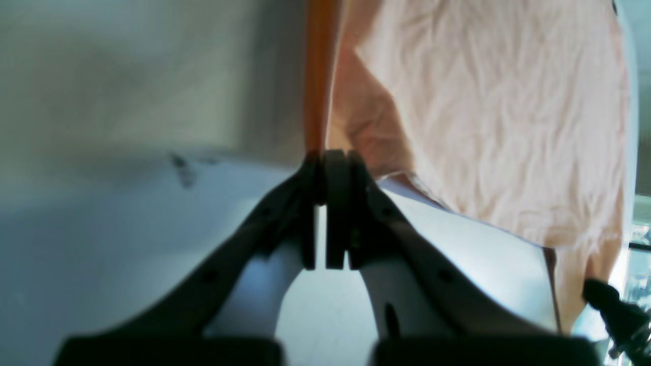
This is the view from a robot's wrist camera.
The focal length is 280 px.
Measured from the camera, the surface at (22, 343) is 91 mm away.
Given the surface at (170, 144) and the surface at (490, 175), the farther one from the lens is the surface at (490, 175).
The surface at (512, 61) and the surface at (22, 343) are 362 mm apart.
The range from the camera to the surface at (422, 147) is 195 mm.
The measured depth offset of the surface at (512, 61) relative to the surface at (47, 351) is 160 mm.
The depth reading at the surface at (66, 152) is 96 mm.
